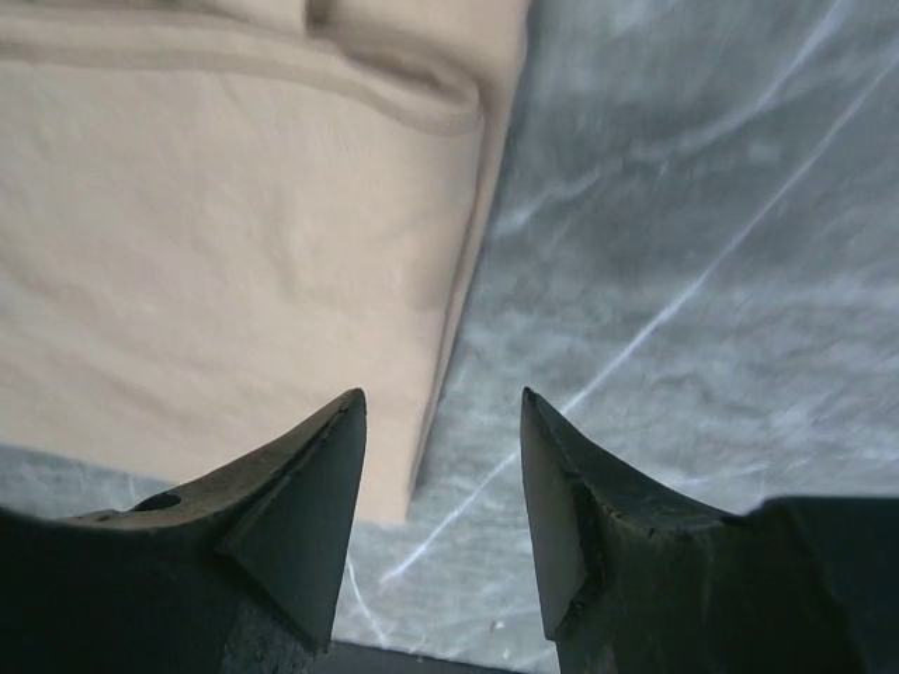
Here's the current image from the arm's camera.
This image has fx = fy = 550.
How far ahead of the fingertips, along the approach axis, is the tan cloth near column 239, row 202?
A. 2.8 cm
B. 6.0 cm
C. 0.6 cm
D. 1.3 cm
B
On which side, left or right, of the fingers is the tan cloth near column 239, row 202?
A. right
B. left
B
